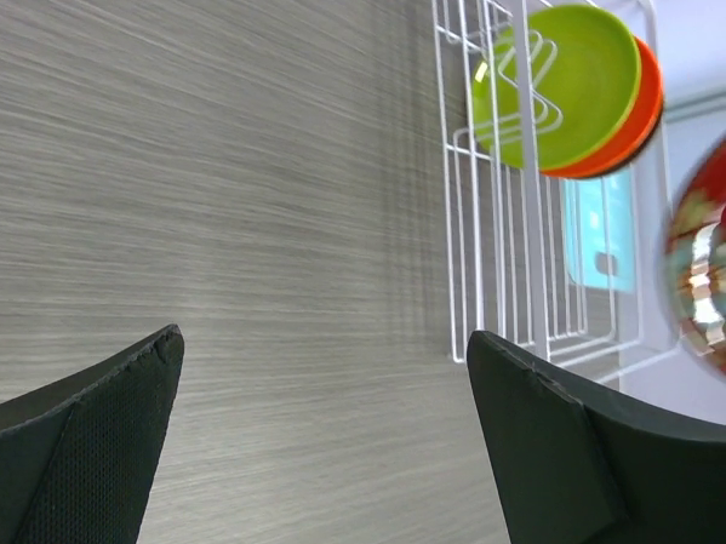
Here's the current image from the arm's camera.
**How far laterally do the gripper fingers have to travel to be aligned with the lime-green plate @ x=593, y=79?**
From here, 22.8 centimetres to the right.

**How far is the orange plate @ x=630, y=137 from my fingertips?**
Around 43.4 centimetres, I'd say.

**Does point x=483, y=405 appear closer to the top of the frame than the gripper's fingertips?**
No.

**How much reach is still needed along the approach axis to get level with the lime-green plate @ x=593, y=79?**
31.3 centimetres along the approach axis.

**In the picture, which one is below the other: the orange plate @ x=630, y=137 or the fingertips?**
In the picture, the fingertips are below the orange plate @ x=630, y=137.

